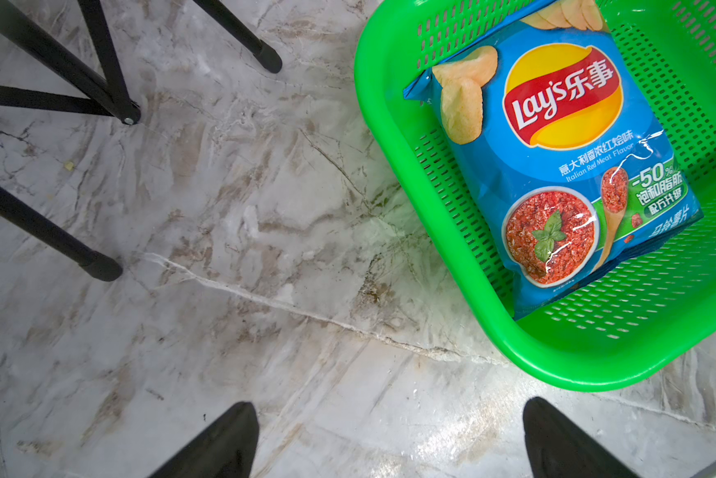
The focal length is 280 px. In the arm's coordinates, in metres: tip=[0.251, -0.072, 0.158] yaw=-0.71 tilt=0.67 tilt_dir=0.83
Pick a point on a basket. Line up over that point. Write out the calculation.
Basket: pixel (704, 52)
Spot straight below the gripper: (386, 353)
Offset right in the image: about 0.298 m
Offset up in the image: about 0.258 m
Image right, in the arm's axes = (cos(yaw), sin(yaw)) = (cos(-0.71), sin(-0.71)) = (0.758, -0.652)
Image up, in the arm's axes = (-sin(yaw), cos(yaw)) = (0.652, 0.758)
Move = offset right * image right + offset up * image up = 0.298 * (0.758, -0.652) + 0.258 * (0.652, 0.758) = (0.394, 0.001) m
Goal = tip + move = (0.251, -0.072) + (0.394, 0.001) = (0.645, -0.071) m
Length of the move = sqrt(0.394^2 + 0.001^2) = 0.394 m
Lined up to begin with (within 0.02 m)? 0.394 >= 0.02, so no
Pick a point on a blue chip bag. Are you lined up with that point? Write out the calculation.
Blue chip bag: pixel (581, 190)
Spot straight below the gripper: (386, 353)
Offset right in the image: about 0.128 m
Offset up in the image: about 0.105 m
Image right, in the arm's axes = (cos(yaw), sin(yaw)) = (cos(-0.71), sin(-0.71)) = (0.758, -0.652)
Image up, in the arm's axes = (-sin(yaw), cos(yaw)) = (0.652, 0.758)
Move = offset right * image right + offset up * image up = 0.128 * (0.758, -0.652) + 0.105 * (0.652, 0.758) = (0.165, -0.004) m
Goal = tip + move = (0.251, -0.072) + (0.165, -0.004) = (0.416, -0.076) m
Length of the move = sqrt(0.165^2 + (-0.004)^2) = 0.165 m
Lined up (within 0.02 m)? 0.165 >= 0.02, so no
